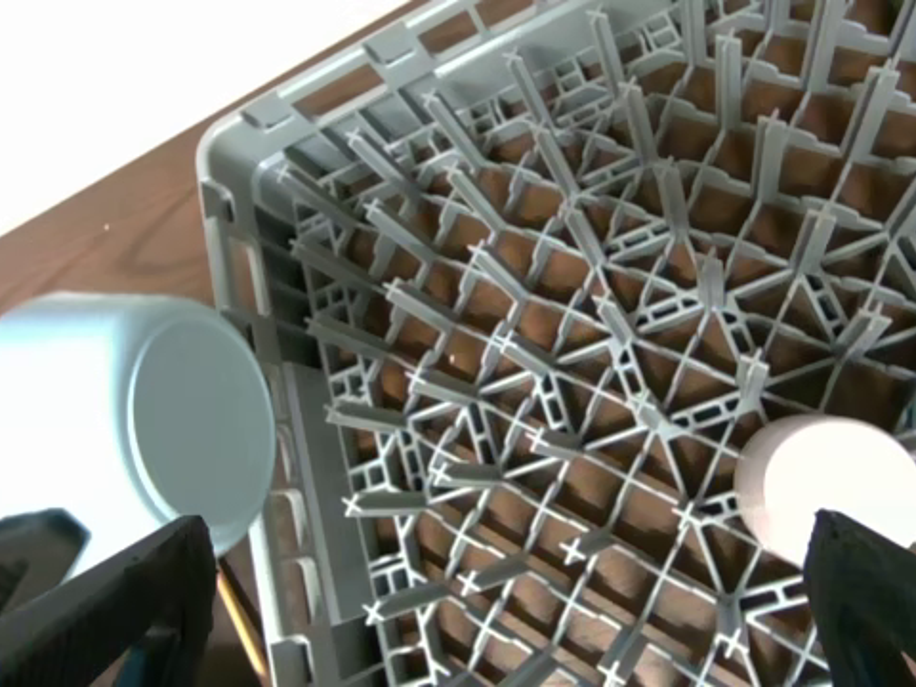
lateral correction for the grey rack at pixel (884, 229) = right: 200 millimeters
sensor-to-grey rack at pixel (884, 229) distance = 336 millimeters
